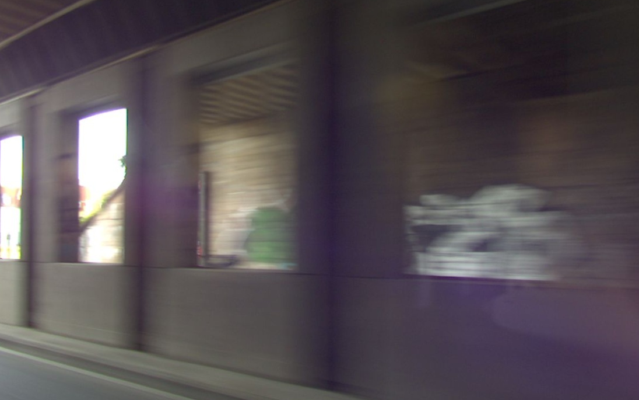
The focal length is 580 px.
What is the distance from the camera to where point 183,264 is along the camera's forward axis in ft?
22.3

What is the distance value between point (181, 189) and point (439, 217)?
3160 mm

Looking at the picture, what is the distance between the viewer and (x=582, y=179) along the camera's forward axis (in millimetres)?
10125

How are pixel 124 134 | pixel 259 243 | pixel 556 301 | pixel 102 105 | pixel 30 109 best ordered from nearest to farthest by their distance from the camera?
1. pixel 556 301
2. pixel 124 134
3. pixel 102 105
4. pixel 30 109
5. pixel 259 243

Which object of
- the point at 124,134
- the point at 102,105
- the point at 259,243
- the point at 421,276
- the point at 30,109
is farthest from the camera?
the point at 259,243

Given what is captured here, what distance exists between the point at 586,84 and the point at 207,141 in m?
6.68

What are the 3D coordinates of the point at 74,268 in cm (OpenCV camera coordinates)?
(-363, 99, 841)

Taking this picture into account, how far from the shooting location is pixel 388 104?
5.13 m

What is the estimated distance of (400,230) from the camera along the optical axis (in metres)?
5.01

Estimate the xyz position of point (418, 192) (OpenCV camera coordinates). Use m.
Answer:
(0.84, -0.05, 5.07)

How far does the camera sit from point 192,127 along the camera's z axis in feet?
23.3

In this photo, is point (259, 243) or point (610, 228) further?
point (259, 243)

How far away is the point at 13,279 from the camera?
31.8 feet

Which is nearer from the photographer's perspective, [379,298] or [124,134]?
[379,298]

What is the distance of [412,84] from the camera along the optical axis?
16.7ft

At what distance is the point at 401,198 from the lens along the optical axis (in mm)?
5028

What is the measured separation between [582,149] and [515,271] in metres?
6.30

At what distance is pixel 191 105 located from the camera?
709cm

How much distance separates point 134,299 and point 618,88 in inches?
325

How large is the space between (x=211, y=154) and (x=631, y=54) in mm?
4774

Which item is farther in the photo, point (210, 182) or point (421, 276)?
point (210, 182)

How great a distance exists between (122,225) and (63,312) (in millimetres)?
1968

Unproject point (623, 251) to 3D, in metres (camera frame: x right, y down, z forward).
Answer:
(4.93, 0.82, 9.69)
